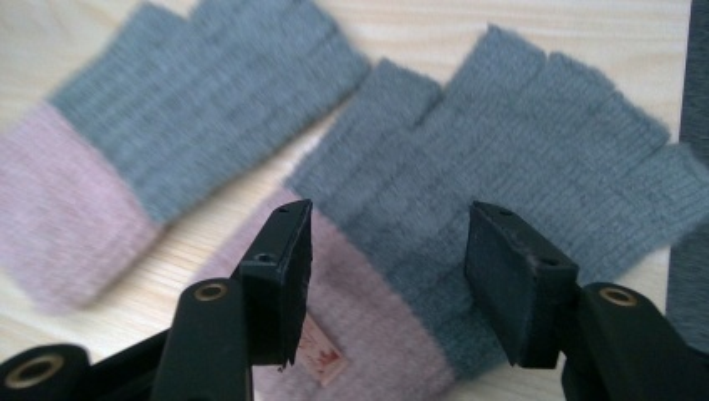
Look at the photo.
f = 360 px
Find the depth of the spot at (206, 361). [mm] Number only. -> 46
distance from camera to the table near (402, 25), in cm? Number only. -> 15.2
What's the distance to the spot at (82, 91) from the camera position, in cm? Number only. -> 15.6
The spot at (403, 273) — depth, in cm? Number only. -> 11.1
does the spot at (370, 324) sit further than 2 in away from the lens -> Yes
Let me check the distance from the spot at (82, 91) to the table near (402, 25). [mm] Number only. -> 140
